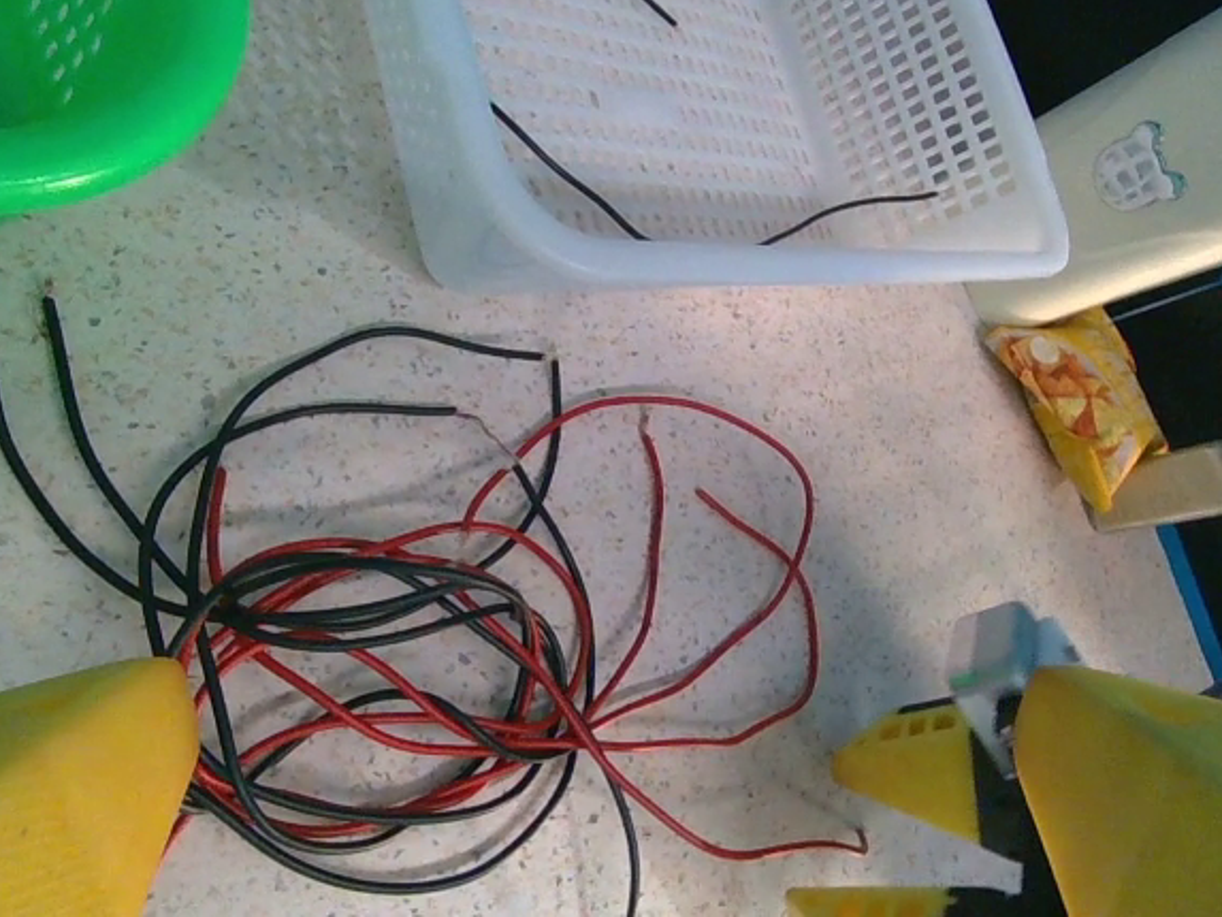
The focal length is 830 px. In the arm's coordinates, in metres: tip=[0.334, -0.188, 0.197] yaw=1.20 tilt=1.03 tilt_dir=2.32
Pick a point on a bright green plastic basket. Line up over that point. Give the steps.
Bright green plastic basket: at (82, 20)
Where the gripper would land: (239, 730)
Gap right in the picture ≈ -0.078 m
Gap up in the picture ≈ 0.178 m
Picture right, in the arm's axes = (cos(yaw), sin(yaw)) = (cos(1.20), sin(1.20)) = (0.362, 0.932)
Picture up, in the arm's axes = (-sin(yaw), cos(yaw)) = (-0.932, 0.362)
Move = gap right * picture right + gap up * picture up = -0.078 * (0.362, 0.932) + 0.178 * (-0.932, 0.362) = (-0.194, -0.008) m
New position = tip + move = (0.334, -0.188) + (-0.194, -0.008) = (0.140, -0.196) m
Distance to move = sqrt((-0.194)^2 + (-0.008)^2) = 0.194 m
Lined up to begin with (within 0.02 m)? 0.194 >= 0.02, so no
